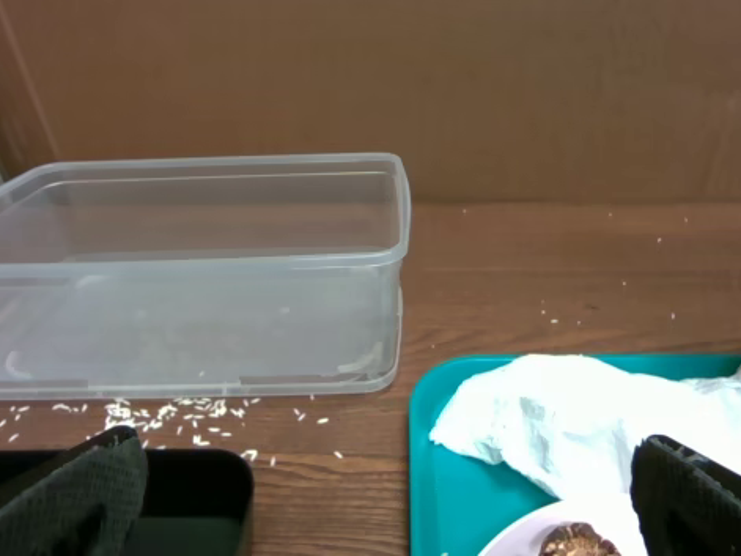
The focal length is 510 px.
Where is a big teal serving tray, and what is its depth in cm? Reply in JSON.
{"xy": [472, 495], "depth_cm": 26.9}
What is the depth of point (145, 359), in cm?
33.1
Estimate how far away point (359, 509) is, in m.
0.266
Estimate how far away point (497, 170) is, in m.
0.593
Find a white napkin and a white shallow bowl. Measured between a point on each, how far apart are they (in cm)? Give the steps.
White napkin: at (552, 415), depth ≈ 26.4 cm
White shallow bowl: at (604, 514), depth ≈ 23.9 cm
Offset in the image plane ≈ 4.4 cm
Depth offset = 26.4 - 23.9 = 2.5 cm
Straight-line distance = sqrt(offset in the image plane^2 + depth offset^2) = sqrt(4.4^2 + 2.5^2) = 5.1 cm
